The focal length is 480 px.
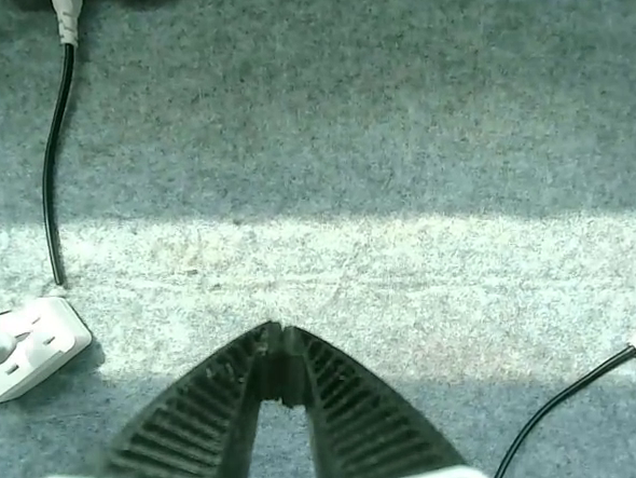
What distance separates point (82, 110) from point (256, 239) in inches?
4.63

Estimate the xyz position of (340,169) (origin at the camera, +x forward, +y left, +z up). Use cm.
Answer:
(26.5, -1.2, 3.8)

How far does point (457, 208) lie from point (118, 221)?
0.18 meters

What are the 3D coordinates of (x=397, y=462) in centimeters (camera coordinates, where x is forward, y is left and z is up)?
(8.2, -1.4, -3.8)

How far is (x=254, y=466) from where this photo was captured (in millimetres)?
243

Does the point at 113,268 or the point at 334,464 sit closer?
the point at 334,464

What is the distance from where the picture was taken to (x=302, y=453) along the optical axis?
0.802 ft

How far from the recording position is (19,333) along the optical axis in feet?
0.79

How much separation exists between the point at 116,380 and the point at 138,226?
0.261ft

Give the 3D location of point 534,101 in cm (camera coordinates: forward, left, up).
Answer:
(27.3, -12.1, 7.7)

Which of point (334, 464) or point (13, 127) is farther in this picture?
point (13, 127)

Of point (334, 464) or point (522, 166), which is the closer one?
point (334, 464)

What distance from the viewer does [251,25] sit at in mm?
276

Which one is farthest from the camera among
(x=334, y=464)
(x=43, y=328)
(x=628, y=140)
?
(x=628, y=140)

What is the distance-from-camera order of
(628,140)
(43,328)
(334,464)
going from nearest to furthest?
(334,464) < (43,328) < (628,140)

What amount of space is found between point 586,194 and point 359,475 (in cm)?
24.2

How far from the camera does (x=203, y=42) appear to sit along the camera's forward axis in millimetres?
274

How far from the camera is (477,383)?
0.25 m

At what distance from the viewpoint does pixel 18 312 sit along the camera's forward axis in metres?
0.25

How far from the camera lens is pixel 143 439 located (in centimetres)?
8.6

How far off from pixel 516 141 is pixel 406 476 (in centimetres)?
23.2

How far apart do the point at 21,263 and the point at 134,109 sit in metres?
0.10

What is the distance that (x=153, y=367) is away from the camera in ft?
0.81
